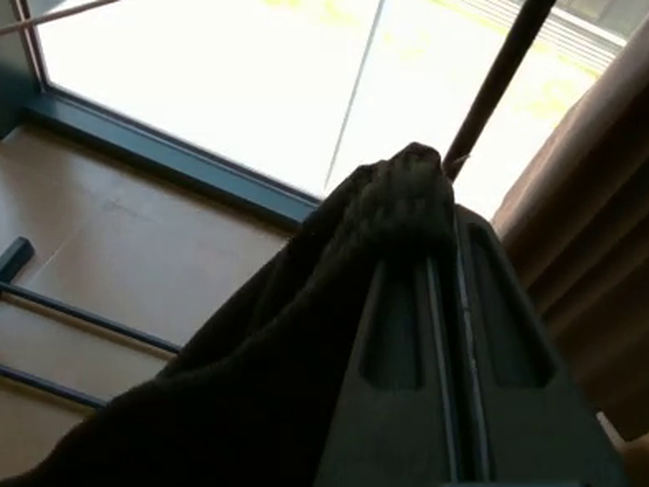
Query: Checking: how far is the surface at <85, 235> from my camera right now? Use a full sentence.
Result: The distance from the camera to the surface at <85, 235> is 1.45 meters.
Query: From the camera, how far is the surface at <169, 213>? Use a full sentence.
Result: The range from the camera to the surface at <169, 213> is 1.54 meters.
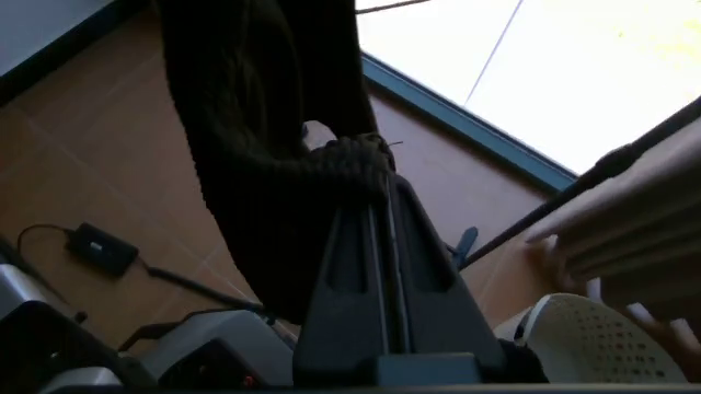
Query: Checking: how far is the surface at <193, 269> from my camera right now? Use a full sentence.
Result: The distance from the camera to the surface at <193, 269> is 1.26 meters.
Query: From the camera, how far is the surface at <115, 178>? Use a full sentence.
Result: The range from the camera to the surface at <115, 178> is 1.40 meters.
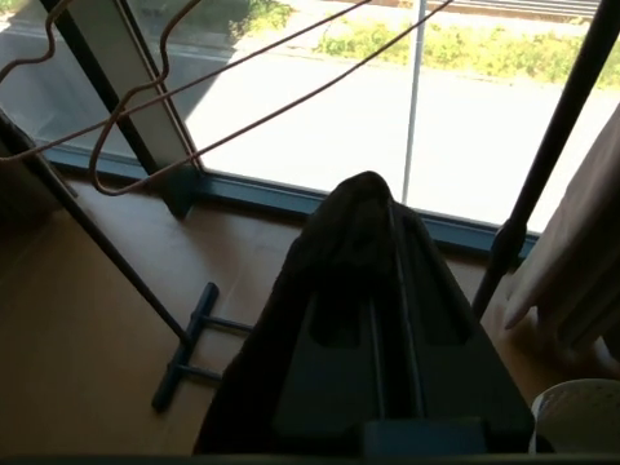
Query: Checking: how far is the surface at <39, 330> from my camera right now? Use a full sentence.
Result: The distance from the camera to the surface at <39, 330> is 1.51 meters.
Query: From the camera, how far is the surface at <478, 227>? Use a full sentence.
Result: The range from the camera to the surface at <478, 227> is 1.43 meters.
